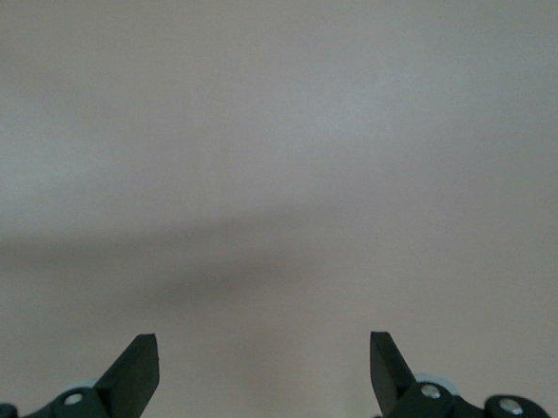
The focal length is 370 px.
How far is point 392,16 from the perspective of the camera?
1.929ft

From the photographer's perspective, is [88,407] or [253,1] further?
[253,1]

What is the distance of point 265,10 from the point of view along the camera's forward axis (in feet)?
1.960

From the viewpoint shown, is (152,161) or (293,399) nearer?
(152,161)

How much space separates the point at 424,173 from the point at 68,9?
2.164 ft

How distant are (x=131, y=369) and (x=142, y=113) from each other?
1.915 ft

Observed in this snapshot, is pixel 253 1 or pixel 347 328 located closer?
pixel 253 1

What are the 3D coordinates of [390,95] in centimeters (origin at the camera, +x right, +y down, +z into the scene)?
(18.7, -19.1, 60.9)

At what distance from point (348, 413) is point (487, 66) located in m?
0.676

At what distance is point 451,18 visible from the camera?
0.583 m

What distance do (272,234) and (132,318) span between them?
12.26 inches

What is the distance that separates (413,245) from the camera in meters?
0.647

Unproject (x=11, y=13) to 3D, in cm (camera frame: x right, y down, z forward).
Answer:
(-44.6, -32.7, 62.0)

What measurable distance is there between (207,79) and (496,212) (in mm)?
549

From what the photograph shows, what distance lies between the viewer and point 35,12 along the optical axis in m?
0.617

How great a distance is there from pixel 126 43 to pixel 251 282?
465 mm

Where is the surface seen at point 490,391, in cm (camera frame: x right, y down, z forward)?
(40.1, 34.7, 68.4)

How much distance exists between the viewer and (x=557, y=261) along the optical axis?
637mm

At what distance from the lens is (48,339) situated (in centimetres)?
71.3

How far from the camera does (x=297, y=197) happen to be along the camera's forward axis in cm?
64.5

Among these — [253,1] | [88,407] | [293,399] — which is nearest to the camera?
[88,407]

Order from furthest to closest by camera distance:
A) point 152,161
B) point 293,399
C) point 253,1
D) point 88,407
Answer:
point 293,399
point 152,161
point 253,1
point 88,407

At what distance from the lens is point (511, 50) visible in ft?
1.923
